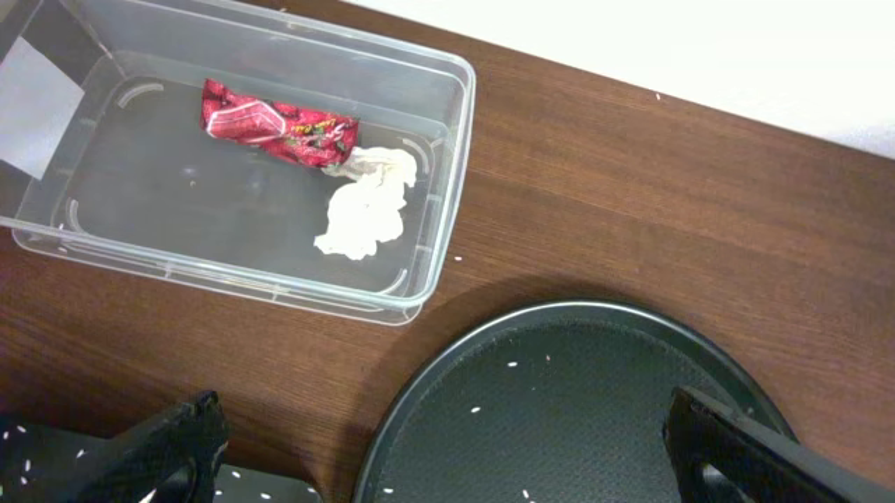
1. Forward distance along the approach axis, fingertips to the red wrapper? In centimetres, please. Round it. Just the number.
31
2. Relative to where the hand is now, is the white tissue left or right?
left
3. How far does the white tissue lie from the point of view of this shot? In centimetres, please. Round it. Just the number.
36
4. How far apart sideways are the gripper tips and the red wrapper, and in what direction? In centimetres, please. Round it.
left: 12
